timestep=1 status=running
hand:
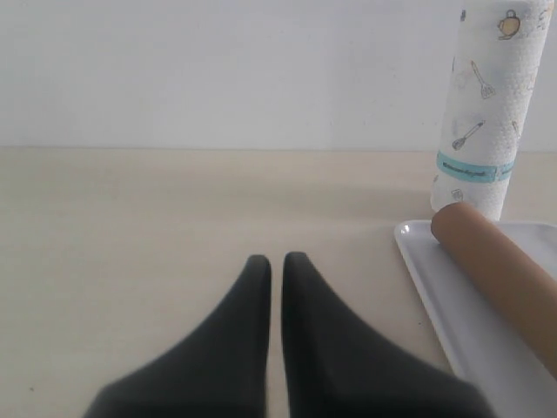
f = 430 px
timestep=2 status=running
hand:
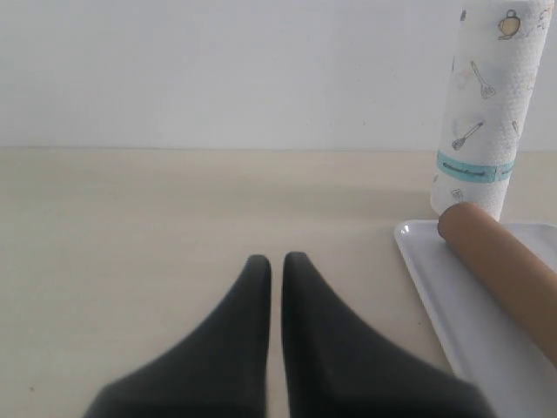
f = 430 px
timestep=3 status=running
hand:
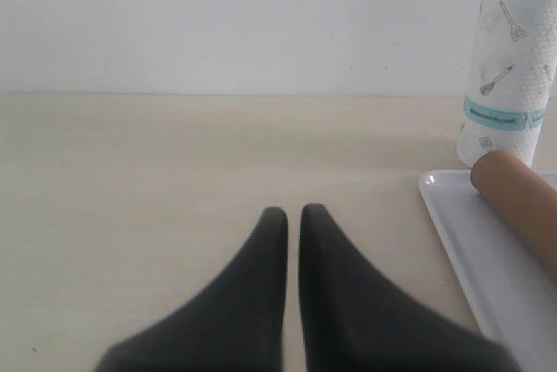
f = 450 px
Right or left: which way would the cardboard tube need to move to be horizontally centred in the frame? Left
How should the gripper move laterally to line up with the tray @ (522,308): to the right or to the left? Right
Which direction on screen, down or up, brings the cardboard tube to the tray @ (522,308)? Down
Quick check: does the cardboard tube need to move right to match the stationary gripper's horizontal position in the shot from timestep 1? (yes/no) No
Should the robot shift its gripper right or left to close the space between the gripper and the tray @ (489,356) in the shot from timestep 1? Right
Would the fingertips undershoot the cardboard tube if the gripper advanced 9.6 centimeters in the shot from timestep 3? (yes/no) Yes
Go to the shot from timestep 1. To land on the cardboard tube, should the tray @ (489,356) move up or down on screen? Up
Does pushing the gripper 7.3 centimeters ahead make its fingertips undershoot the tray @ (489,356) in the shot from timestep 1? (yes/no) Yes
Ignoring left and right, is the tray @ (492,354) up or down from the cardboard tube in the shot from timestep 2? Down
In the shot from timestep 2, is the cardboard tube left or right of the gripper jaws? Right
